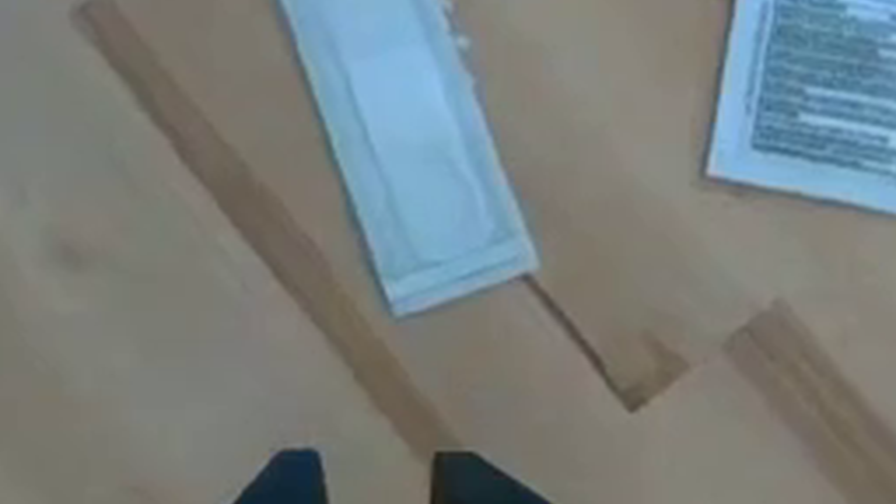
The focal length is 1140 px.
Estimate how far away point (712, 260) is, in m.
0.256
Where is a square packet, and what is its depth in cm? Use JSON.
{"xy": [841, 75], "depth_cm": 25.7}
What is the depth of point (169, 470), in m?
0.257
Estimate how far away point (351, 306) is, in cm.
25.9
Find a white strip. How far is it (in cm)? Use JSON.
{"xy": [397, 110], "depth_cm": 26.2}
